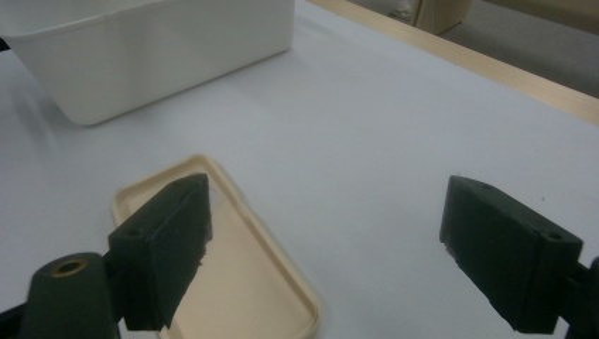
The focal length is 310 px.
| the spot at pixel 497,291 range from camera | 0.07 m |
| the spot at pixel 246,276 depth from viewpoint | 0.20 m |
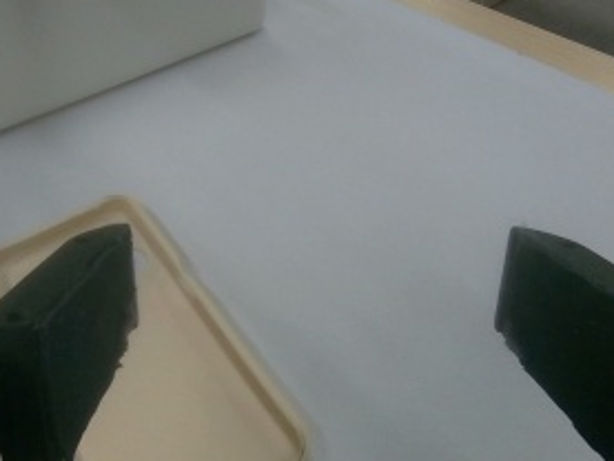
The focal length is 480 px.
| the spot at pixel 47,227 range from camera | 0.24 m |
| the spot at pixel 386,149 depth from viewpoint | 0.30 m |
